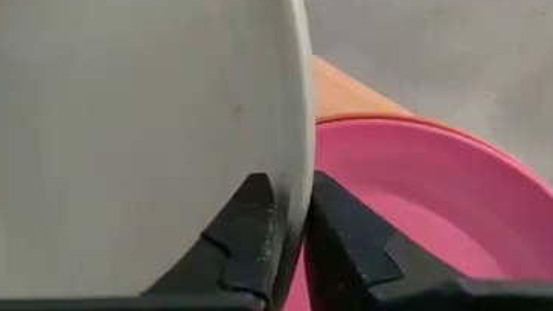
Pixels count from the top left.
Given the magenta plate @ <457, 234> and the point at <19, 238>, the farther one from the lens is the magenta plate @ <457, 234>.
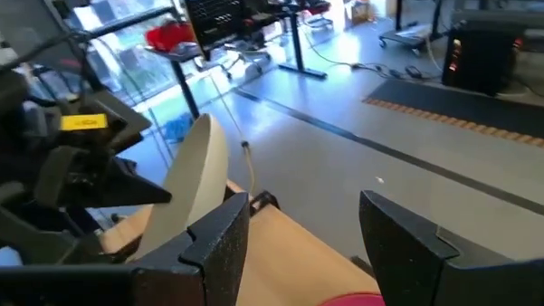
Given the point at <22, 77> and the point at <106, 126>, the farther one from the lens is the point at <106, 126>.
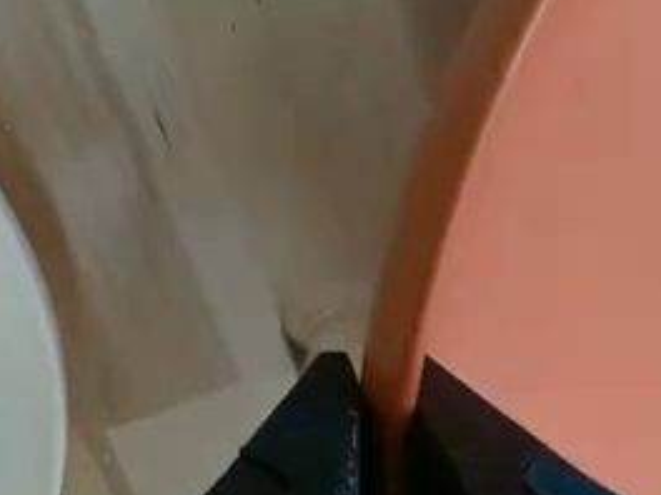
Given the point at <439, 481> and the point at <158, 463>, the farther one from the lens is the point at <158, 463>.
